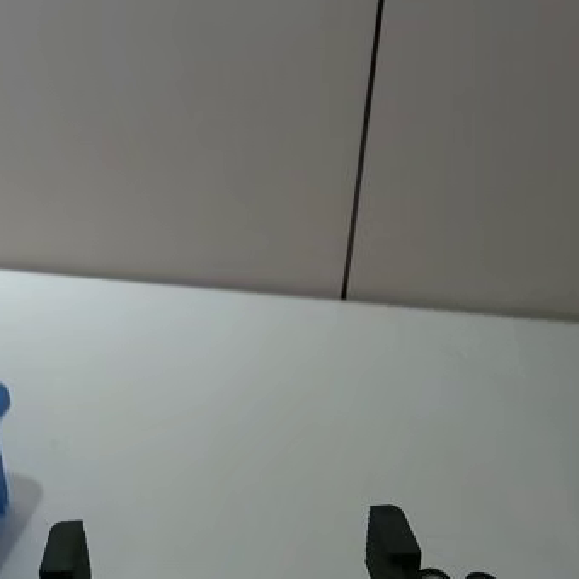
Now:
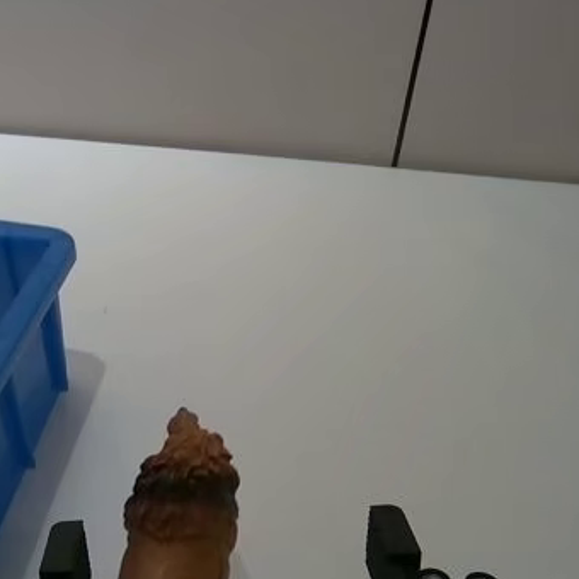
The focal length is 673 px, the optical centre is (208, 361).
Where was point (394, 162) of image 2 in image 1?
[343, 293]
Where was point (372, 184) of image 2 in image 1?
[314, 319]
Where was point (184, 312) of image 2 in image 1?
[122, 442]
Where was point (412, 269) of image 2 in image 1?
[335, 402]
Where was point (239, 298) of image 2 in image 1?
[173, 430]
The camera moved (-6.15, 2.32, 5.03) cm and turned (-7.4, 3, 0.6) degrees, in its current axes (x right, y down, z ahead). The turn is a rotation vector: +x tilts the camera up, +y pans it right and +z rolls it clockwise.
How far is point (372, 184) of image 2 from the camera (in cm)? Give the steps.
Match in image 1: (314, 319)
Lens distortion: small
With the camera's turn undone = (314, 319) rotated by (7.4, -3, -0.6) degrees = (279, 230)
Disparity in x = 279 − 372 = -93 px
Pixels from centre = 279 − 208 = 71 px
Depth = (focal length × move right − pixels from centre × move ahead) ÷ disparity = (673 × (-6.15) − 71 × 5.03) ÷ (-93) = (-4138.95 − 357.13) ÷ (-93) = -4496.08 ÷ (-93) = 48.3 cm
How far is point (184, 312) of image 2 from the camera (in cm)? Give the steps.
Match in image 1: (122, 442)
Lens distortion: small
With the camera's turn undone = (122, 442) rotated by (7.4, -3, -0.6) degrees = (87, 356)
Disparity in x = 87 − 184 = -97 px
Pixels from centre = 87 − 208 = -121 px
Depth = (focal length × move right − pixels from centre × move ahead) ÷ disparity = (673 × (-6.15) − (-121) × 5.03) ÷ (-97) = (-4138.95 − (-608.63)) ÷ (-97) = -3530.32 ÷ (-97) = 36.4 cm
